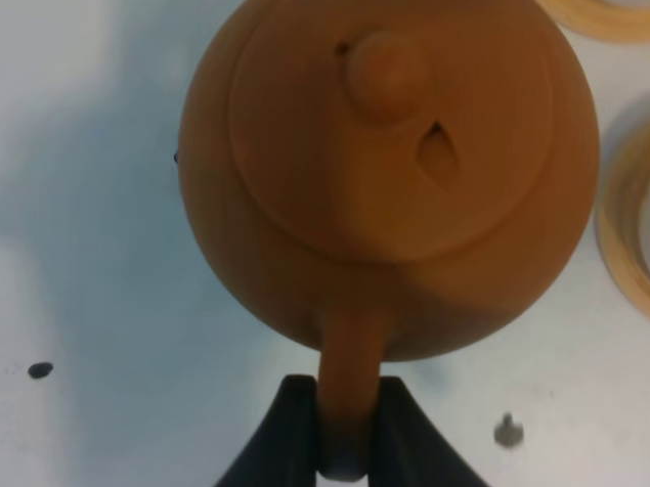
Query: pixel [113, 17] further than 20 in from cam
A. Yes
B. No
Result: B.
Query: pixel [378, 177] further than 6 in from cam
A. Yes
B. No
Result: B.
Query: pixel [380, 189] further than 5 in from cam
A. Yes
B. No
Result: B.
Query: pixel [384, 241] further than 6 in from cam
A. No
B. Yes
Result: A.
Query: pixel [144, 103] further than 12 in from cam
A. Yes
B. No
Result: B.
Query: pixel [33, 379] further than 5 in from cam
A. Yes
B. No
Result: A.
